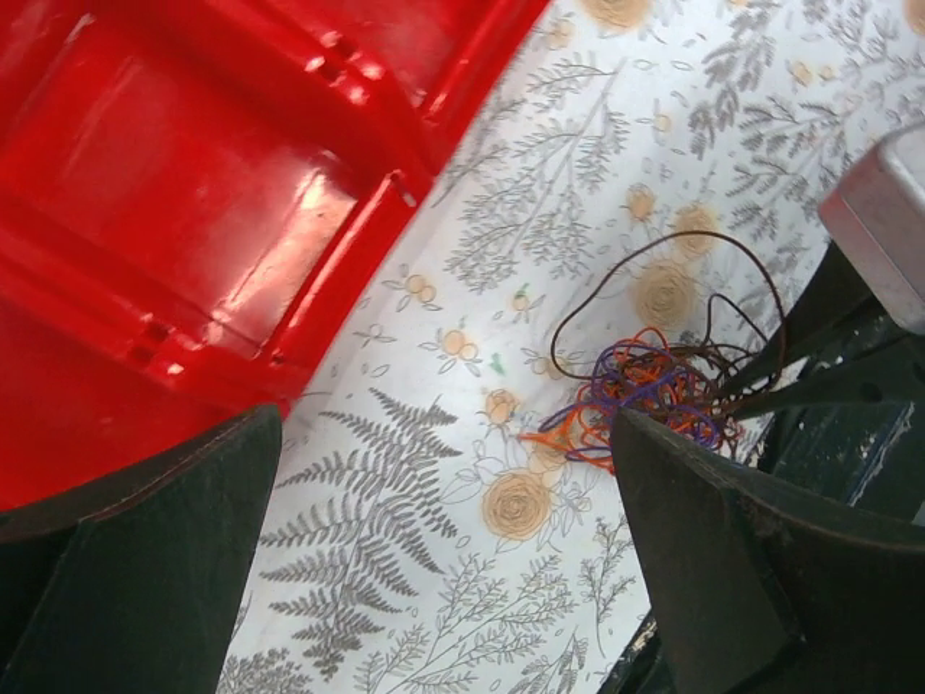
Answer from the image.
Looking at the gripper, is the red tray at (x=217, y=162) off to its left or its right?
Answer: left
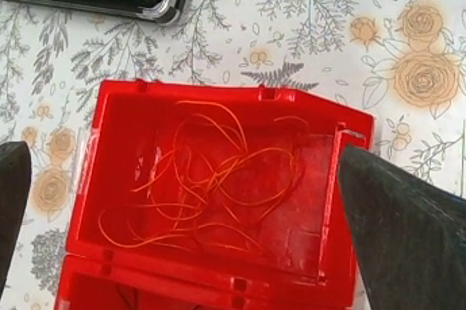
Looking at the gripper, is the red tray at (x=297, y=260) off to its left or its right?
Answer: right
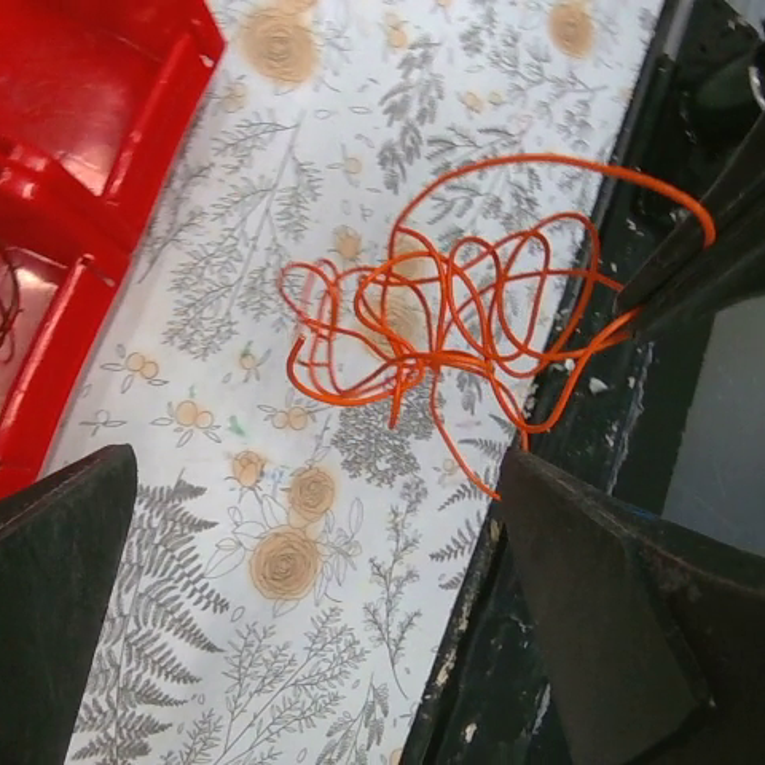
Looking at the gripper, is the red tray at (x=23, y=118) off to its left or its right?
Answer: left
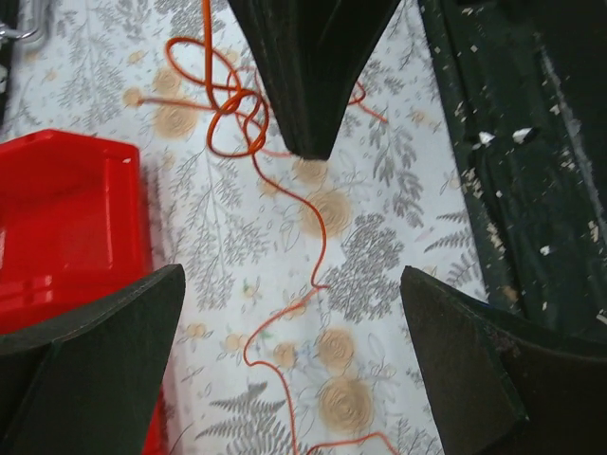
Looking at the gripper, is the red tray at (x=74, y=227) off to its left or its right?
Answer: left
